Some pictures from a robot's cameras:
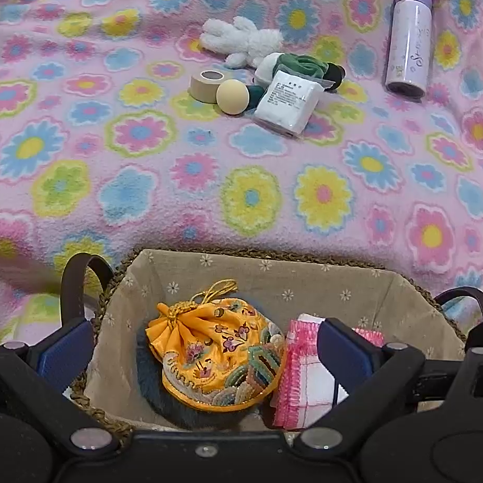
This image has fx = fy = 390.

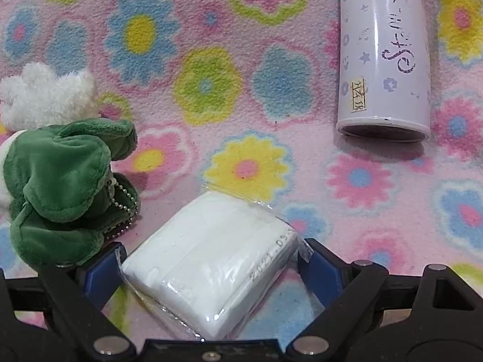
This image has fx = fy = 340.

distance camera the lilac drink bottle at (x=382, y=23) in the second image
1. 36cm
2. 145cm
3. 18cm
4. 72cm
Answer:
3. 18cm
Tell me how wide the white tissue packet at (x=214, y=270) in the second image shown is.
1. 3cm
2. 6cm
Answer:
2. 6cm
